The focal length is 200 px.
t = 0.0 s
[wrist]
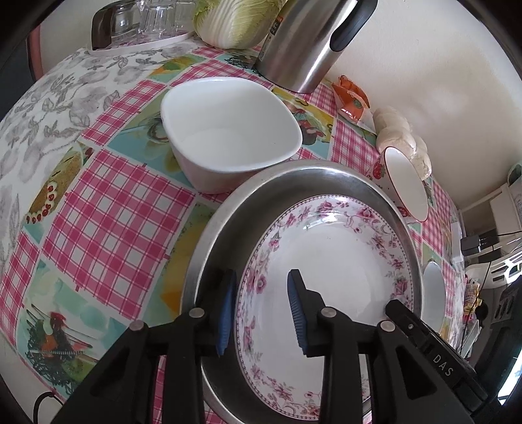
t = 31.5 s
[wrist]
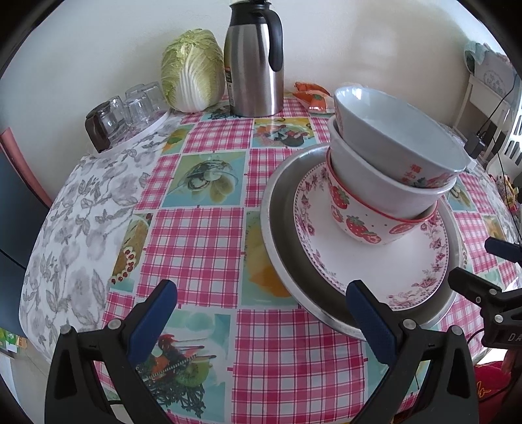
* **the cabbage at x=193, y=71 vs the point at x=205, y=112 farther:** the point at x=205, y=112
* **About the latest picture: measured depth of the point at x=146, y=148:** 35.5 cm
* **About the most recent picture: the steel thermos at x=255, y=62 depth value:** 29.0 cm
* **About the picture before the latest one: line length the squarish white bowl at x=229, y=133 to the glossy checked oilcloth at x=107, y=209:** 14.6 cm
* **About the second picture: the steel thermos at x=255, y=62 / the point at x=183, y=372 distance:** 48.0 cm
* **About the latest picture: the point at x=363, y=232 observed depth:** 15.4 cm
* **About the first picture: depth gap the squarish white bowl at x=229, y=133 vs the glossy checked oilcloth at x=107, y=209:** 6.4 cm
